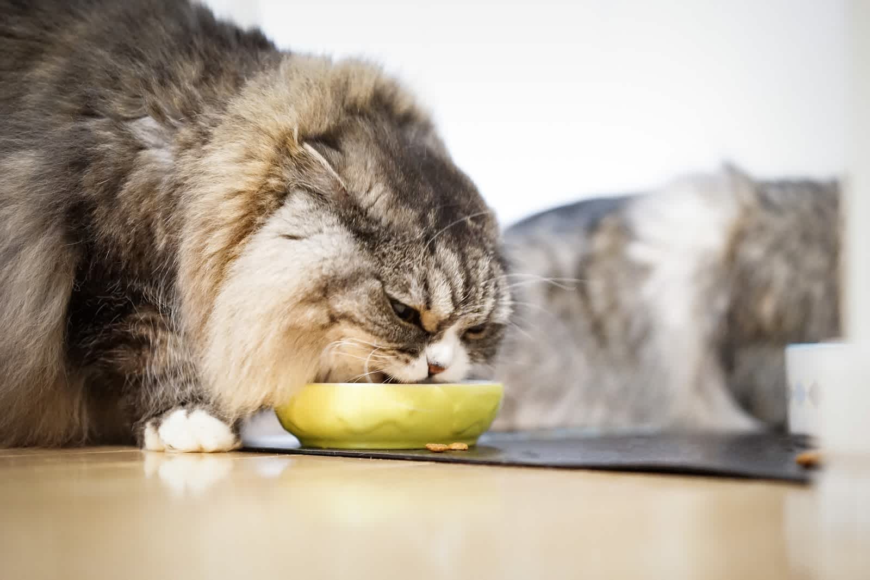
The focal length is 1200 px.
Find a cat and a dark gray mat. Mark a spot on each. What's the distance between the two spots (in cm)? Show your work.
Cat: at (670, 305), depth ≈ 101.2 cm
Dark gray mat: at (609, 454), depth ≈ 70.8 cm
Offset across the image ≈ 12.7 cm
Depth offset = 101.2 - 70.8 = 30.4 cm
Straight-line distance = √(offset across the image² + depth offset²) = √(12.7² + 30.4²) = 32.9 cm
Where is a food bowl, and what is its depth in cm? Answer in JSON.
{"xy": [390, 414], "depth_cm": 75.6}
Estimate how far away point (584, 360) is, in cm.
103.1
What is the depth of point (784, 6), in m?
1.06
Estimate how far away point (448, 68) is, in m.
1.14
